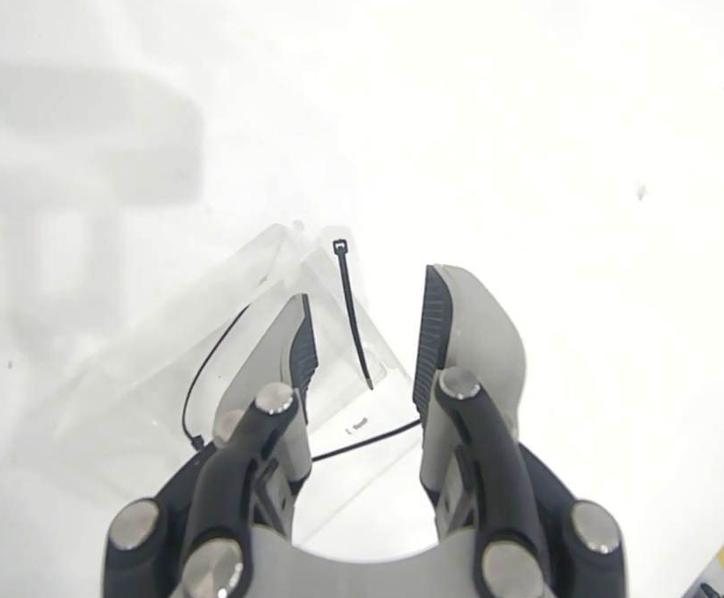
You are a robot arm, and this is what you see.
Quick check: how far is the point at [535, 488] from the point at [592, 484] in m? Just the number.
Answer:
0.319
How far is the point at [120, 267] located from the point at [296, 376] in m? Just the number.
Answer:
0.090
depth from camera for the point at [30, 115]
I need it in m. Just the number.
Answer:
0.124
